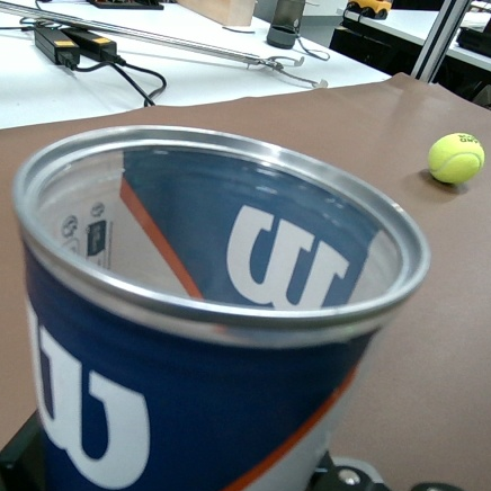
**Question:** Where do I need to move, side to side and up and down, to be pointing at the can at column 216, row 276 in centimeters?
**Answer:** right: 1.6 centimetres, up: 6.2 centimetres

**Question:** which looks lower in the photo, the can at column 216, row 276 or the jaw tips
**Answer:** the jaw tips

